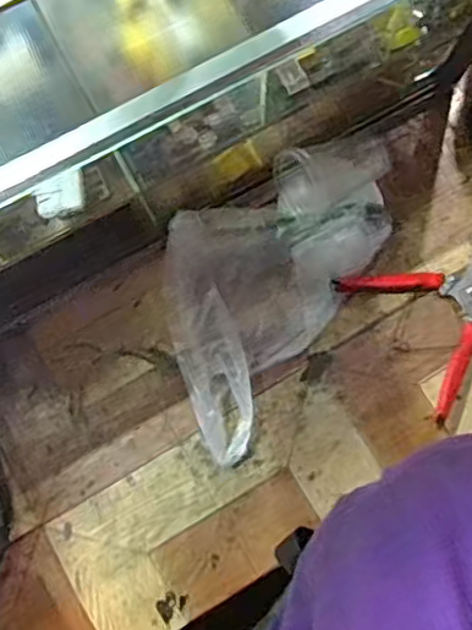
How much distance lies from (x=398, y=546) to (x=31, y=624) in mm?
350

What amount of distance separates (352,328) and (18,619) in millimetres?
354

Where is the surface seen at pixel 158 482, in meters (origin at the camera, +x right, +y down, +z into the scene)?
(-0.063, 0.137, 0.609)

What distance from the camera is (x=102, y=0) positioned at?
0.494 m

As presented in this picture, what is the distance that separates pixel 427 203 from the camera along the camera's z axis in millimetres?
639

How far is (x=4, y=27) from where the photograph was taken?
0.472 meters

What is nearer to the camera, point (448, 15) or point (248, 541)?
point (448, 15)

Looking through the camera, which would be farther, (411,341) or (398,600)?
(411,341)

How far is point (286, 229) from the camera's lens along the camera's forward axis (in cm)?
61.9

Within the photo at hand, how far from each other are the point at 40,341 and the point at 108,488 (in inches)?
5.39

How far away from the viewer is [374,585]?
354 millimetres

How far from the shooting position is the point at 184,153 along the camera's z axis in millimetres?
484

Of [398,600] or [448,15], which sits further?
[448,15]

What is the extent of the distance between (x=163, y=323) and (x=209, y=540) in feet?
0.596

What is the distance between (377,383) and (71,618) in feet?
1.012

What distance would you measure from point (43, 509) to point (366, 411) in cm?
27.8

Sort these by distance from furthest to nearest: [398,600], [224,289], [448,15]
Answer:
[224,289] → [448,15] → [398,600]

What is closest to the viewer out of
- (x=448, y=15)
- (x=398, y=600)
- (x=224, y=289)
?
(x=398, y=600)

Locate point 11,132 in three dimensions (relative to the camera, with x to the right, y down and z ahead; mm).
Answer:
(-155, -126, 493)

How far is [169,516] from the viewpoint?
1.987 ft

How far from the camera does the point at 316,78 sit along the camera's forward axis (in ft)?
2.016

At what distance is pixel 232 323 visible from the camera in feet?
1.990

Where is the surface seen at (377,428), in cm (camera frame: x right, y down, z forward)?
(11.9, 9.5, 61.3)
